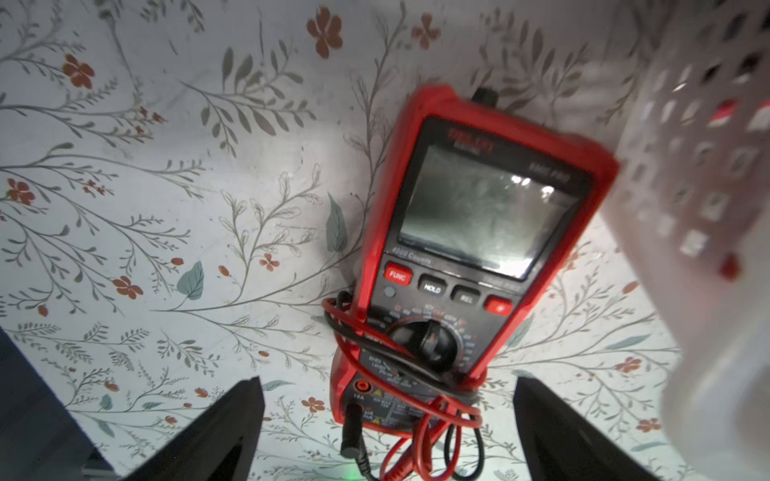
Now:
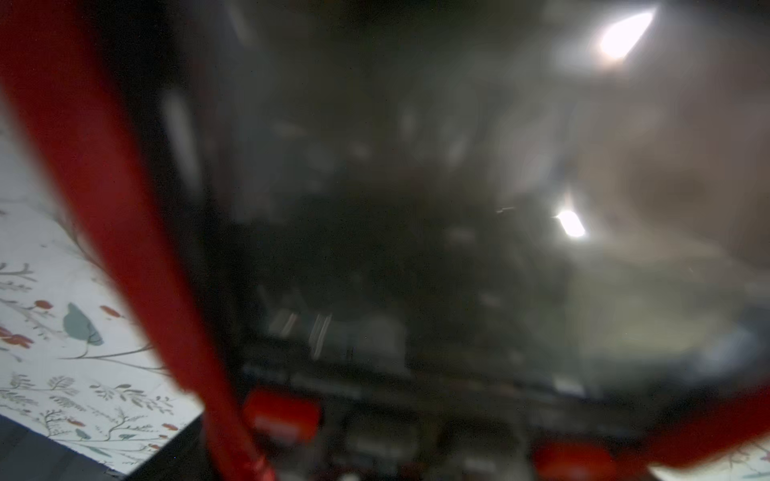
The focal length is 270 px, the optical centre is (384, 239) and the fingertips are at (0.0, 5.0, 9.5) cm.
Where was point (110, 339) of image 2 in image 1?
[206, 295]
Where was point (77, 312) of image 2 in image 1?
[198, 269]
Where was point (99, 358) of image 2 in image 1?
[186, 311]
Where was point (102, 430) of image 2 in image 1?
[131, 396]
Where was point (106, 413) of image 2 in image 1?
[150, 374]
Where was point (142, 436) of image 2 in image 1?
[166, 405]
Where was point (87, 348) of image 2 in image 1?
[183, 301]
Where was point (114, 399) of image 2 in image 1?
[169, 357]
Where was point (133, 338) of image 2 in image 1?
[226, 295]
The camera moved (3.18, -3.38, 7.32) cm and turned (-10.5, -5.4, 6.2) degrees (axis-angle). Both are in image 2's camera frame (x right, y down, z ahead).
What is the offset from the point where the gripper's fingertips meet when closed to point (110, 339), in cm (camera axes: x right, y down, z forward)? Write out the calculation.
Same point in image 1: (206, 295)
Lens distortion: small
Corrected for the turn = (206, 295) rotated by (10.5, 5.4, -6.2) degrees = (248, 259)
Parallax in x = 248 - 110 = 138 px
Pixels from centre = 248 - 384 = -136 px
Depth = (focal length · move right - pixels from centre · move ahead) / parallax = (270 · 3.18 - (-136) · 7.32) / 138 = (858.6 - (-995.52)) / 138 = 1854.12 / 138 = 13.4 cm
Right of the camera ≈ -13.6 cm
Down from the camera ≈ 4.7 cm
From the fingertips = (right, down, depth) - fingertips = (-13.6, 4.7, 13.4) - (0.0, 5.0, 9.5) = (-13.6, -0.3, 3.9) cm
Is that point where the fingertips would close? no
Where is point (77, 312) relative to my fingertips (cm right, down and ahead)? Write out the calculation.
Same point in image 1: (198, 269)
Lens distortion: small
Corrected for the turn = (198, 269) rotated by (10.5, 5.4, -6.2) degrees = (236, 236)
Parallax in x = 236 - 77 = 159 px
Pixels from centre = 236 - 384 = -148 px
Depth = (focal length · move right - pixels from centre · move ahead) / parallax = (270 · 3.18 - (-148) · 7.32) / 159 = (858.6 - (-1083.36)) / 159 = 1941.96 / 159 = 12.2 cm
Right of the camera ≈ -13.9 cm
Down from the camera ≈ 3.1 cm
From the fingertips = (right, down, depth) - fingertips = (-13.9, 3.1, 12.2) - (0.0, 5.0, 9.5) = (-13.9, -1.9, 2.7) cm
Is that point where the fingertips would close? no
